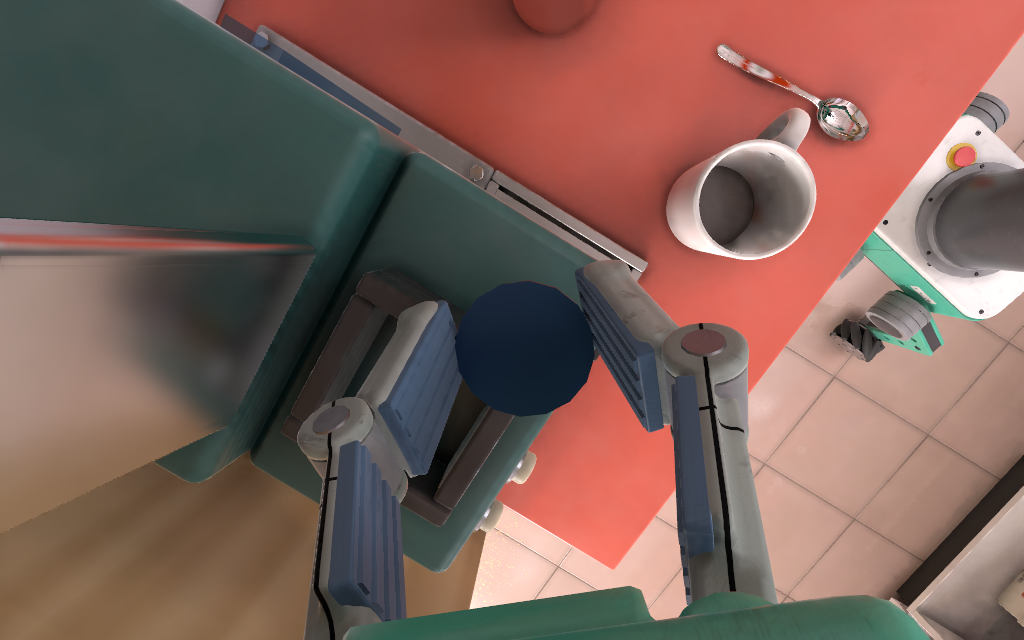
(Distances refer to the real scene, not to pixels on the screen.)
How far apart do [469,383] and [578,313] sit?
3.6 cm

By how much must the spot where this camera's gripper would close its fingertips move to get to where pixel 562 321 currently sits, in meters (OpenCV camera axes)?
(0.011, -0.004, 0.001)

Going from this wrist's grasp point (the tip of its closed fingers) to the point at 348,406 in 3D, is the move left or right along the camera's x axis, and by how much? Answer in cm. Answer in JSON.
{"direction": "left", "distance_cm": 3.6}

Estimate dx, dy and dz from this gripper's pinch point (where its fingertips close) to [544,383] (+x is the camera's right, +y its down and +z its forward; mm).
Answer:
(7, 13, 5)

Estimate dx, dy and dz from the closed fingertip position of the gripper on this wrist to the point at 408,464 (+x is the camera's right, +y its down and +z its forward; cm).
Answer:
(-2.5, 2.8, -1.9)

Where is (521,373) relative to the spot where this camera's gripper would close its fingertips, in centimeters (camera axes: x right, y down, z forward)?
(0.1, 1.0, 0.5)

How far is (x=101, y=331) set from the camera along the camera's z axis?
0.109 m

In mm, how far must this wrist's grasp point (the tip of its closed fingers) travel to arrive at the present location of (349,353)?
97

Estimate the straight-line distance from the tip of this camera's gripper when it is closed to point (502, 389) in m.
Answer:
0.016

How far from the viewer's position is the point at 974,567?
4.086 ft

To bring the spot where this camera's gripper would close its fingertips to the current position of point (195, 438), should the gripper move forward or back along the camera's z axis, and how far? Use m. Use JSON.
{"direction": "forward", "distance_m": 0.045}

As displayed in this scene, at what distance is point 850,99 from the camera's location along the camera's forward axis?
1.296ft

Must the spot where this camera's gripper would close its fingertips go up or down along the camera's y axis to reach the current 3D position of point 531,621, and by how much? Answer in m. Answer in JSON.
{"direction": "down", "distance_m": 0.025}

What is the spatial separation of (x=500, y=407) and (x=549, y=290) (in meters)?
0.035

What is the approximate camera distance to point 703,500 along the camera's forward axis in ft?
0.207

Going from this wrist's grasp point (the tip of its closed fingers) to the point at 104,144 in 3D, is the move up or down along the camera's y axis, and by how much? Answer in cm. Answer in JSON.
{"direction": "up", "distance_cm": 7.3}

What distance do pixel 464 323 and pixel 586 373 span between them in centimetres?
3.6

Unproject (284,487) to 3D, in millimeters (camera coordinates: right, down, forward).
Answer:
(-193, 142, 408)

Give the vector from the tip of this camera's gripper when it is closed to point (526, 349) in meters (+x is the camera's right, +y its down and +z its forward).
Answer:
(0.002, 0.003, 0.003)

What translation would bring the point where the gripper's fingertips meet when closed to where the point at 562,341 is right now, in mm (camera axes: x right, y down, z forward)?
(12, 1, 2)
